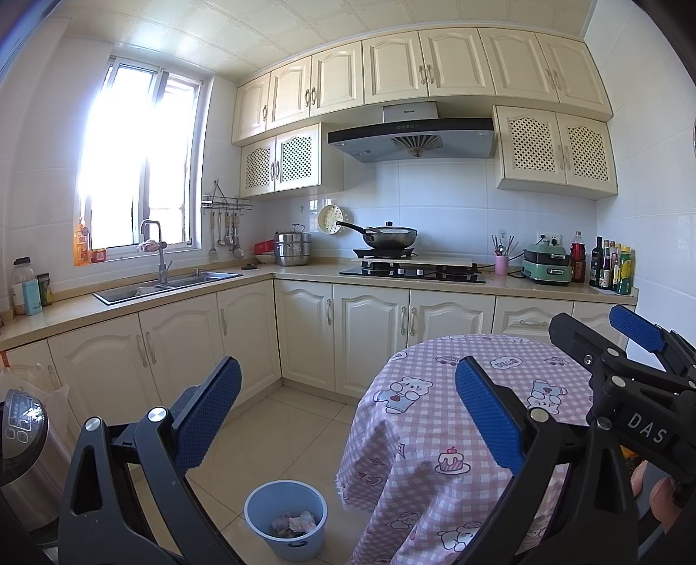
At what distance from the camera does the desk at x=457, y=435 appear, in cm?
33.9 cm
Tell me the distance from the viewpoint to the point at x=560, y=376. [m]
0.443 m
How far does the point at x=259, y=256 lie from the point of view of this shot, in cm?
205.4 cm
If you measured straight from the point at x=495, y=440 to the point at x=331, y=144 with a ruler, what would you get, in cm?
154.0 cm
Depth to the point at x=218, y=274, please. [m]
1.480 m
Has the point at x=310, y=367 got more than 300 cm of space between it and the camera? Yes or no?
no
